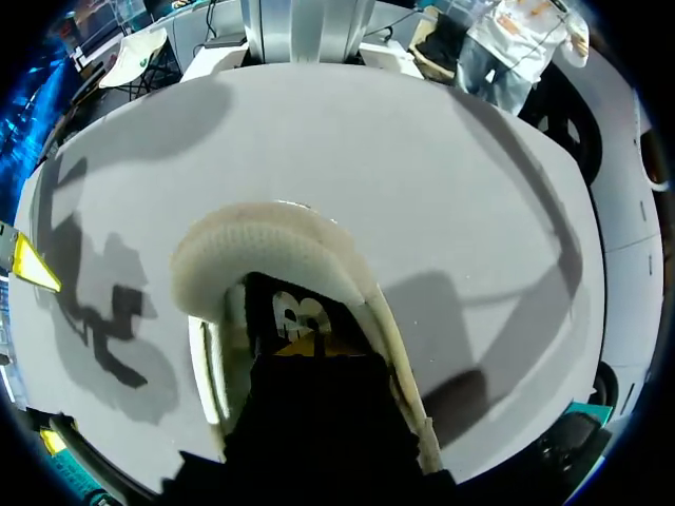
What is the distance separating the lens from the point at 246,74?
0.628 ft

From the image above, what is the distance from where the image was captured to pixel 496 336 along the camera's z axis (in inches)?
6.41

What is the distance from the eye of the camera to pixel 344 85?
200 millimetres

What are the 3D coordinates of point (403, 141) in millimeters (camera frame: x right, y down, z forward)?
(71, -108, 191)

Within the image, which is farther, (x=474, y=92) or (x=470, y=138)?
(x=474, y=92)

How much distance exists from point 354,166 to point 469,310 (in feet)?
0.529

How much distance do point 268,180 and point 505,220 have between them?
247 mm

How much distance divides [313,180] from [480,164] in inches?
7.66

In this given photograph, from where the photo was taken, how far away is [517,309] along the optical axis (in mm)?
172

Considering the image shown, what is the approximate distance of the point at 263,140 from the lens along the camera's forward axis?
0.570 feet

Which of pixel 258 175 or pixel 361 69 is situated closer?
pixel 258 175

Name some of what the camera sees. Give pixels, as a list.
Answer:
- padded heel collar (277, 244)

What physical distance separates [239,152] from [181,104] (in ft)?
0.419

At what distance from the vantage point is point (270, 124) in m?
0.178

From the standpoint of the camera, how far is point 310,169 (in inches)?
6.79

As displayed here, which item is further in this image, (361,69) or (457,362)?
(361,69)

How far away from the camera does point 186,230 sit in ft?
0.490

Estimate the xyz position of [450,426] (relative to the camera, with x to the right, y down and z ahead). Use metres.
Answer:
(0.115, 0.166, 0.140)
